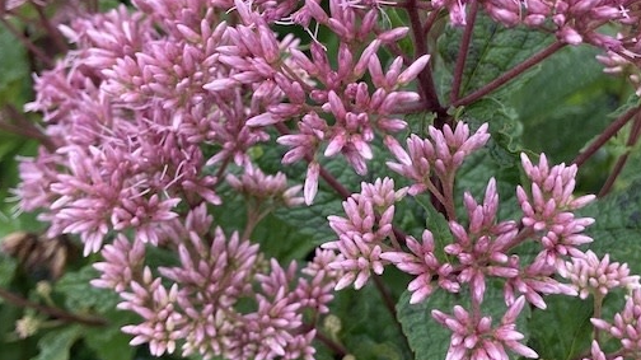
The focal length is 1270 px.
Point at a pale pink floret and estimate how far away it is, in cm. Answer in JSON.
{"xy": [481, 341], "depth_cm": 23.9}
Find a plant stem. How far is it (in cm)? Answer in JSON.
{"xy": [421, 51], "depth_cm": 24.8}
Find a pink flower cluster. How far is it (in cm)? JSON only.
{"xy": [366, 64], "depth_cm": 24.0}
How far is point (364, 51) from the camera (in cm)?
24.2
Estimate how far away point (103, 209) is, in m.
0.26
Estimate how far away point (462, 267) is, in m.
0.24
